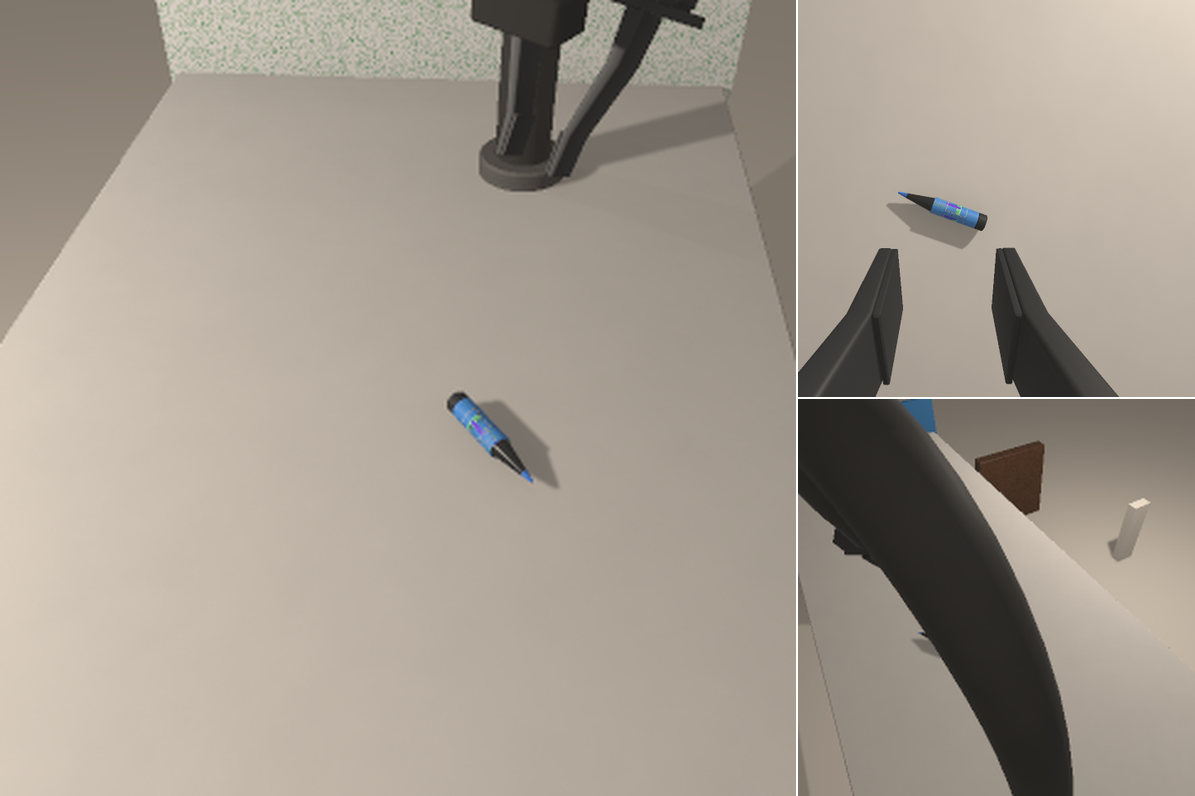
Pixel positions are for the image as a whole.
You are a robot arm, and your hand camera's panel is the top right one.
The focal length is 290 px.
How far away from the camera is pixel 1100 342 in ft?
1.16

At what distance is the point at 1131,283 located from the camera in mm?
363

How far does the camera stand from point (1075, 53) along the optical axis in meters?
0.35

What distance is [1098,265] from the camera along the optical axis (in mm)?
354

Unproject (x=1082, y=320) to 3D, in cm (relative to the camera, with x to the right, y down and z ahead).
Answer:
(9.3, 13.9, 34.9)

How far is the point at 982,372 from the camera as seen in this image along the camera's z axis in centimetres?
32.1

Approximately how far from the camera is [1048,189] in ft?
1.12

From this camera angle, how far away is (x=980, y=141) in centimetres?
32.3

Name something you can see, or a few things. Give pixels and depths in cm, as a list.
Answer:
- marker (949, 210): 29.6 cm

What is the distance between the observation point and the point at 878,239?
0.29 meters

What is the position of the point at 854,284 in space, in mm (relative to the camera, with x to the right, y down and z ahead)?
(-155, 93, 289)
